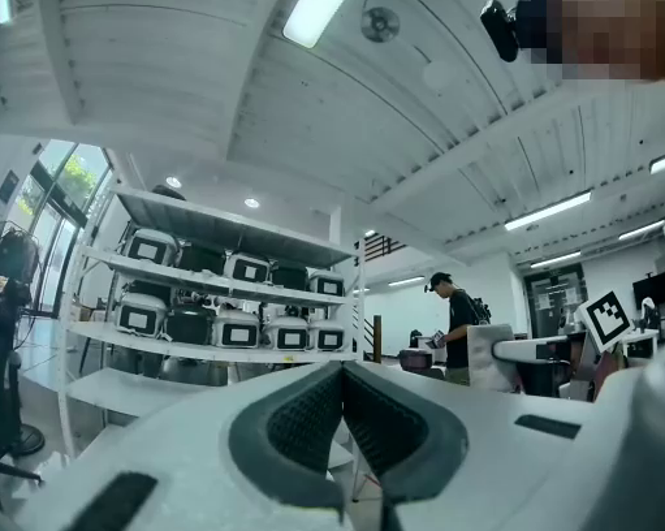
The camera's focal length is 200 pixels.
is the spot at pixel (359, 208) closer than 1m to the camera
No.
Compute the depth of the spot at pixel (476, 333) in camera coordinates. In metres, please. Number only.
0.24
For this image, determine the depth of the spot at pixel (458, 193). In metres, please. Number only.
2.23
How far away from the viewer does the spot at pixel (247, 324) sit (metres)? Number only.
1.28
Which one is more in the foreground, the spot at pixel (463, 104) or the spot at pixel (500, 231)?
spot at pixel (463, 104)
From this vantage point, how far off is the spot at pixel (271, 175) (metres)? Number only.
2.04
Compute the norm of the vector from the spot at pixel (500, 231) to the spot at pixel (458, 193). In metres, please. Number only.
1.37
